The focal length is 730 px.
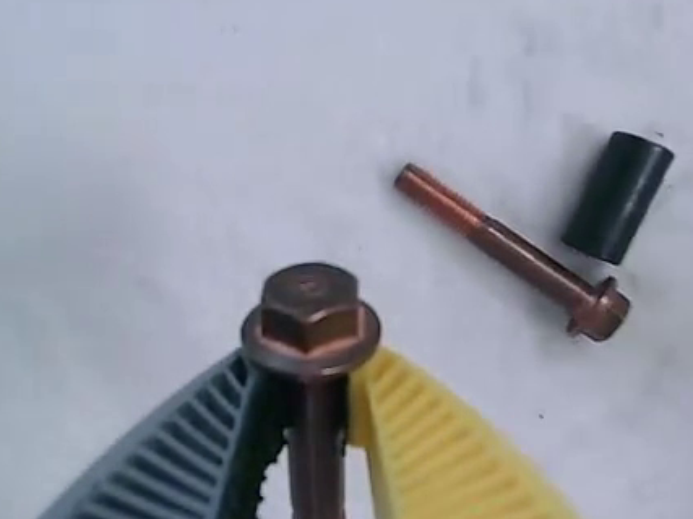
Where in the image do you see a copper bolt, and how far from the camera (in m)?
(307,453), 0.117 m

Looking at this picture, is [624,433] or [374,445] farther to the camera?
[624,433]

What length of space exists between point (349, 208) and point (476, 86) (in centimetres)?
5.1

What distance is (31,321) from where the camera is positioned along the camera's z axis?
0.236 m

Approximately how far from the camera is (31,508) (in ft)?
0.793

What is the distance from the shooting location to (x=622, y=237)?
0.649 feet

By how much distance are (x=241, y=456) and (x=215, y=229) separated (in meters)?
0.136

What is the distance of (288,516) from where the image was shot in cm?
23.1

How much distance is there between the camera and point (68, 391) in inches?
9.33

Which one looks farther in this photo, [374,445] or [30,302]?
[30,302]

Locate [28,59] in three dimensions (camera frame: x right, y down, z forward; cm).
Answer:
(-9.9, -6.2, 22.8)

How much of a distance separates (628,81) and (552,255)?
0.053m

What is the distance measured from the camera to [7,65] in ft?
0.750

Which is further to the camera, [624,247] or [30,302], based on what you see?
[30,302]

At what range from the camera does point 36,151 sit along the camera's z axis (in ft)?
0.757

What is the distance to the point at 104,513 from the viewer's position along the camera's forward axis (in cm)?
8.6

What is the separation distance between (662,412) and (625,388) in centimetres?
1.3

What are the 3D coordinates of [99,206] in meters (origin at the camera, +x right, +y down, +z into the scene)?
(-0.077, -0.017, 0.230)
